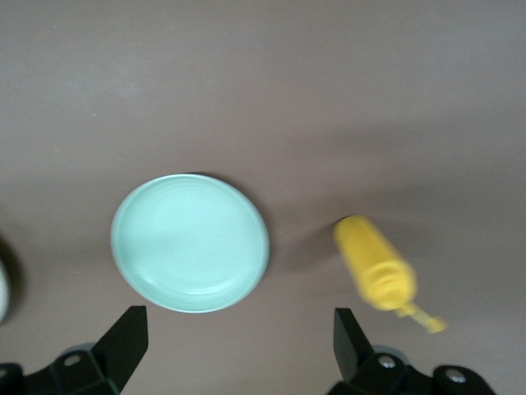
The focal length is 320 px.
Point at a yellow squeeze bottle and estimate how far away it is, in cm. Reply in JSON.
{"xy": [384, 277], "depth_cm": 29.1}
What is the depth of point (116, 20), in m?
0.360
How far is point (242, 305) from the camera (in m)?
0.472
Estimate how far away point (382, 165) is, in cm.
40.7
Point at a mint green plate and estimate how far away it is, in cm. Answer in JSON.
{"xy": [191, 236], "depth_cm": 43.2}
